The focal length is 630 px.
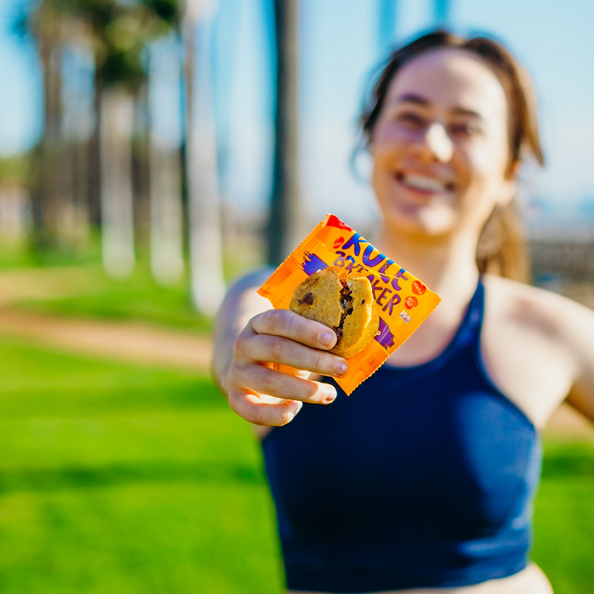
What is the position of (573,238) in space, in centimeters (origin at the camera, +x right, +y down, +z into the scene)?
(884, -188, 2012)

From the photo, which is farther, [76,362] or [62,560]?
[76,362]

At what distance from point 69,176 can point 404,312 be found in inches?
1680

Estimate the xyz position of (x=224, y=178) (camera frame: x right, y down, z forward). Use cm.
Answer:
(-342, -561, 2983)

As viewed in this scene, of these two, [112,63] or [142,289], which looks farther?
[112,63]

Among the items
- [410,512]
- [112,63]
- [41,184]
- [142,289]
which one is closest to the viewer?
[410,512]

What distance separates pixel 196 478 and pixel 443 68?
432cm

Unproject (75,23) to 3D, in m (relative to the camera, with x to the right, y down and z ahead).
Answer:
(-8.73, -10.77, 24.81)

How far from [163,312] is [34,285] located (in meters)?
7.83

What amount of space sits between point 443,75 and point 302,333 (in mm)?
935

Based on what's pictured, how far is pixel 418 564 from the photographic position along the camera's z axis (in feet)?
5.11

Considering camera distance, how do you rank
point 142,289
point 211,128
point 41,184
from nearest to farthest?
point 211,128 → point 142,289 → point 41,184

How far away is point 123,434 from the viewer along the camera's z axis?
6.24 m

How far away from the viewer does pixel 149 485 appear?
201 inches

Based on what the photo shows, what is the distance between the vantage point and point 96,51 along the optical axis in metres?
23.1

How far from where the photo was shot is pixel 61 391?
311 inches

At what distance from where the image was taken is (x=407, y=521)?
1568 mm

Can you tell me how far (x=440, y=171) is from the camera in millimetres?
1643

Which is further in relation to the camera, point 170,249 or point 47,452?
point 170,249

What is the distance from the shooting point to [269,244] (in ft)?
21.5

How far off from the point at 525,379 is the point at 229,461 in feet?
14.2

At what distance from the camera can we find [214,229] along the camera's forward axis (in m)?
15.0

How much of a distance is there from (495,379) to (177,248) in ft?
94.6
